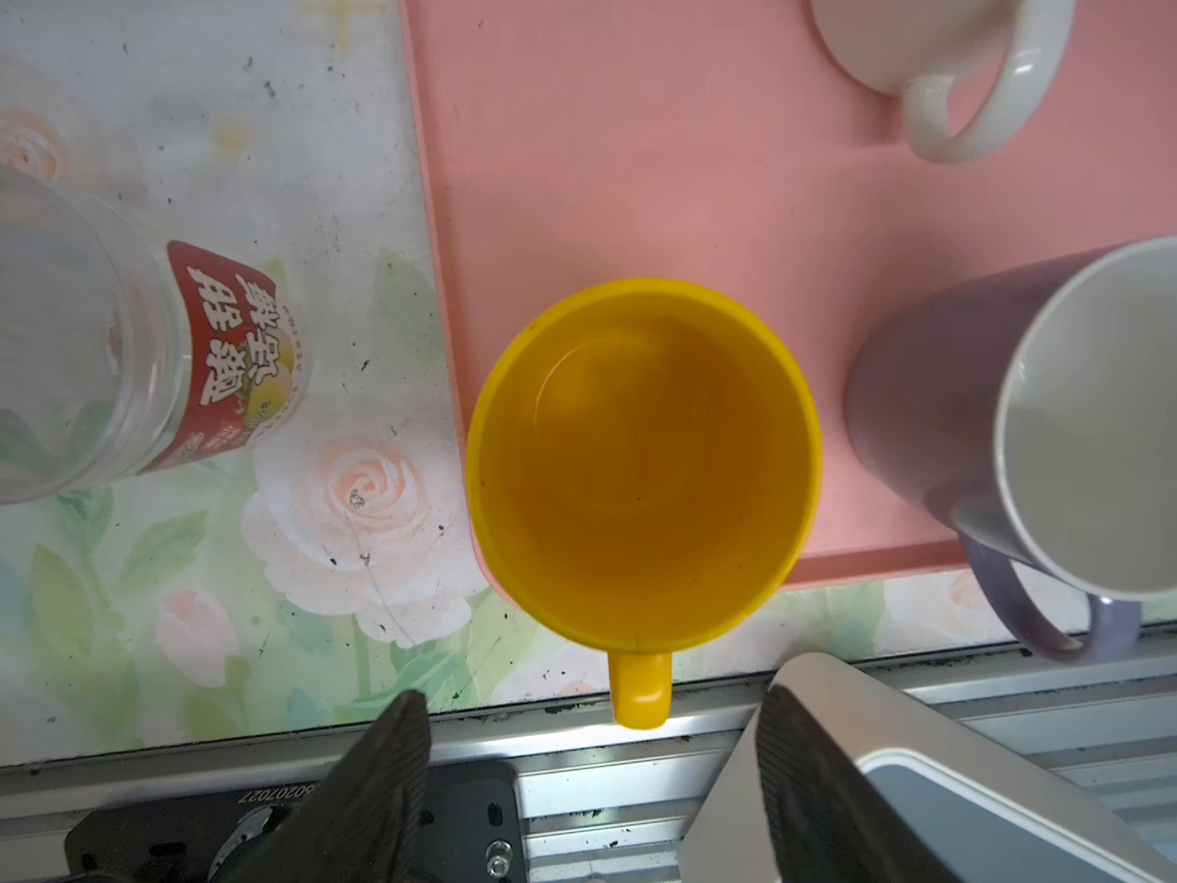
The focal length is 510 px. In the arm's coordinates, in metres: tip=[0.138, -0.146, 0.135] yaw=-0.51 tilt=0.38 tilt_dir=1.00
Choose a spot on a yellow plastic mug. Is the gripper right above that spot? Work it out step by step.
Yellow plastic mug: at (643, 468)
Where the gripper would land: (583, 534)
Gap right in the image ≈ 0.025 m
Gap up in the image ≈ 0.028 m
Image right, in the arm's axes = (cos(yaw), sin(yaw)) = (cos(-0.51), sin(-0.51)) = (0.873, -0.488)
Image up, in the arm's axes = (-sin(yaw), cos(yaw)) = (0.488, 0.873)
Move = gap right × image right + gap up × image up = 0.025 × (0.873, -0.488) + 0.028 × (0.488, 0.873) = (0.035, 0.012) m
Target = tip + move = (0.138, -0.146) + (0.035, 0.012) = (0.173, -0.134) m
Distance to move = √(0.035² + 0.012²) = 0.037 m
Lined up (within 0.02 m)? 0.037 ≥ 0.02, so no
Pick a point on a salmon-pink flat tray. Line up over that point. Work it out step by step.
Salmon-pink flat tray: at (673, 194)
Where the gripper would land: (583, 534)
Gap right in the image ≈ 0.036 m
Gap up in the image ≈ 0.130 m
Image right, in the arm's axes = (cos(yaw), sin(yaw)) = (cos(-0.51), sin(-0.51)) = (0.873, -0.488)
Image up, in the arm's axes = (-sin(yaw), cos(yaw)) = (0.488, 0.873)
Move = gap right × image right + gap up × image up = 0.036 × (0.873, -0.488) + 0.130 × (0.488, 0.873) = (0.095, 0.096) m
Target = tip + move = (0.138, -0.146) + (0.095, 0.096) = (0.233, -0.050) m
Distance to move = √(0.095² + 0.096²) = 0.135 m
Already lined up (within 0.02 m)? 0.135 ≥ 0.02, so no
